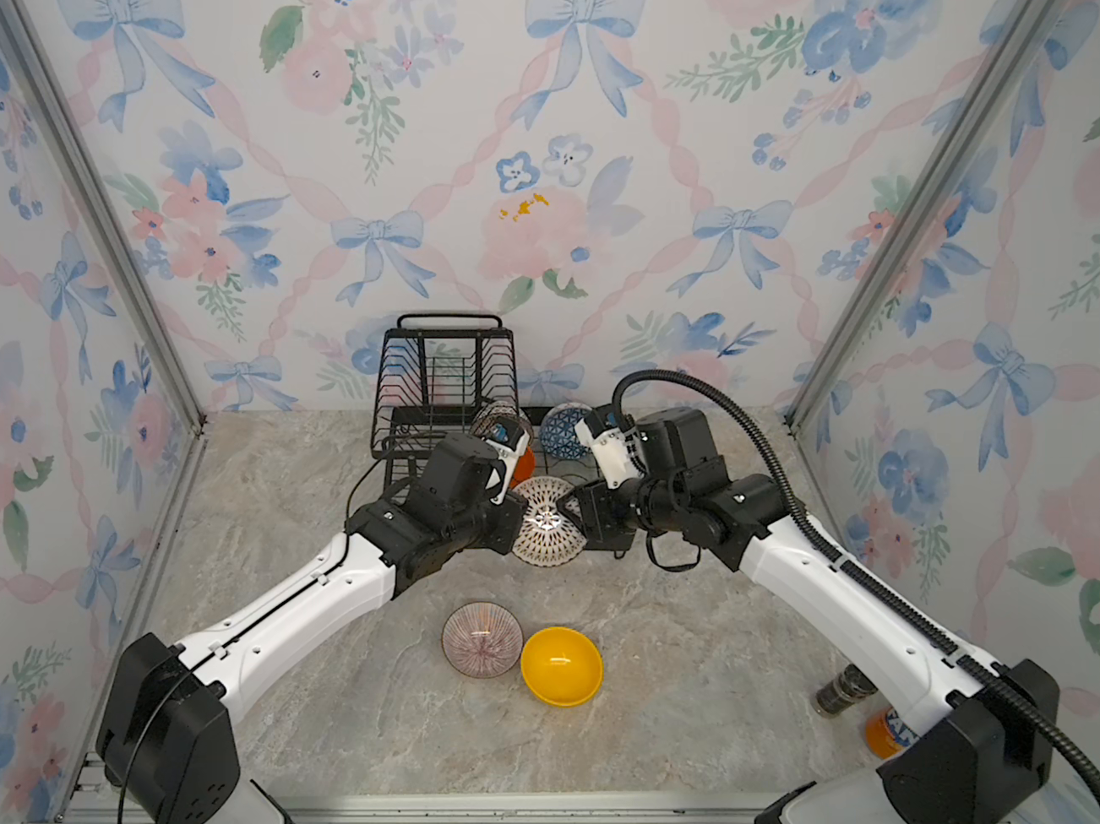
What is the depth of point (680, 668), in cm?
91.7
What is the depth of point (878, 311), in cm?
104.3
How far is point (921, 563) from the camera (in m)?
0.944
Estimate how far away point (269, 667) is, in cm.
47.1
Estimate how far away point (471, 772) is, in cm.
82.5
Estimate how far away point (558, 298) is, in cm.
107.3
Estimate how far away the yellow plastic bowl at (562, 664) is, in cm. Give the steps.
Endpoints: (520, 664), (603, 664)
True size: about 11.4 cm
Apparent size = 603 - 520 = 83 px
Focal length: about 630 px
Depth = focal length * true size / apparent size = 630 * 11.4 / 83 = 86.5 cm
